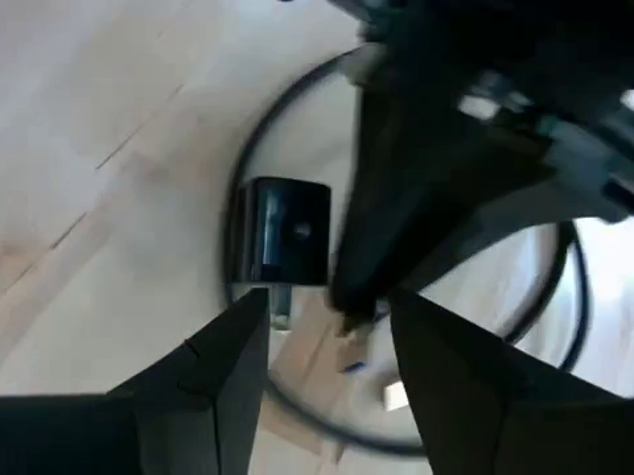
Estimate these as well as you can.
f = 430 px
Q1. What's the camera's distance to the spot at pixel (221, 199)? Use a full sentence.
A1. Looking through the camera, the spot at pixel (221, 199) is about 7.0 inches away.

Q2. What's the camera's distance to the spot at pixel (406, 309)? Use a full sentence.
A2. Looking through the camera, the spot at pixel (406, 309) is about 3.8 inches away.

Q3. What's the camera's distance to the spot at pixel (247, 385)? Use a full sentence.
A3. Looking through the camera, the spot at pixel (247, 385) is about 3.1 inches away.

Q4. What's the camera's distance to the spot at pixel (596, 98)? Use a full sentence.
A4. Looking through the camera, the spot at pixel (596, 98) is about 3.8 inches away.

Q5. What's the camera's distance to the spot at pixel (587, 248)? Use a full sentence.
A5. Looking through the camera, the spot at pixel (587, 248) is about 10.0 inches away.

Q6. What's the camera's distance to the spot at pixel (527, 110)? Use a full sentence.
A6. Looking through the camera, the spot at pixel (527, 110) is about 4.3 inches away.

